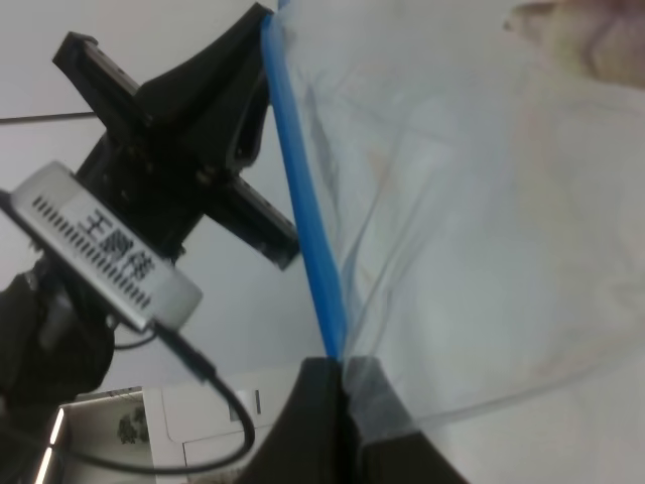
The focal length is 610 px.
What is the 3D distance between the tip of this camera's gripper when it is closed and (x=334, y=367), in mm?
13

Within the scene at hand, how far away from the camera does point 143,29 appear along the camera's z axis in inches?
26.99

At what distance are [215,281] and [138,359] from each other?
152 mm

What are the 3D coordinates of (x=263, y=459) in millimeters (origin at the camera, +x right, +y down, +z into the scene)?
(-8, 29, 82)

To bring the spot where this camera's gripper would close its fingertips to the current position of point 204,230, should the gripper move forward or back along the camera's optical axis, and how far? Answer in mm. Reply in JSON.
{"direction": "forward", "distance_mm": 680}

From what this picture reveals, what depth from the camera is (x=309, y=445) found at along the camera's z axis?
0.280ft

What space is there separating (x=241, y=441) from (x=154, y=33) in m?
1.107

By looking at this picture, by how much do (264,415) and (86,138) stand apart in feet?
3.192

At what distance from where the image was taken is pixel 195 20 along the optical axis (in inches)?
27.34

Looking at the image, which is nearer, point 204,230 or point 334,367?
point 334,367

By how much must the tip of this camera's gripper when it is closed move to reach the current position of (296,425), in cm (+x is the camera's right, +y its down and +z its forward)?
(-0.8, -0.4, -2.9)

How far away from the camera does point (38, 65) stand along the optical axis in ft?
2.209

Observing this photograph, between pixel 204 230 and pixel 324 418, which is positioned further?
pixel 204 230

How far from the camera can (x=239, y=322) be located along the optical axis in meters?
0.861

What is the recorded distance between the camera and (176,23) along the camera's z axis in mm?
692

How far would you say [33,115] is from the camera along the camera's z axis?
69.2 centimetres

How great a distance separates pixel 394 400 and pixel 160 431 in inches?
58.31

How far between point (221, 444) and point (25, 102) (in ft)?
3.452

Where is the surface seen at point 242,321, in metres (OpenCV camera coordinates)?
(-0.110, 0.107, 0.862)

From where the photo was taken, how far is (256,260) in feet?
2.740

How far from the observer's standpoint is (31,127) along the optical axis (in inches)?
27.72

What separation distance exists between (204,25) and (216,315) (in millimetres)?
379

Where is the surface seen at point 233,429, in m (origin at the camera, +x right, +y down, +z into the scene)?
(-0.213, 0.450, 1.502)
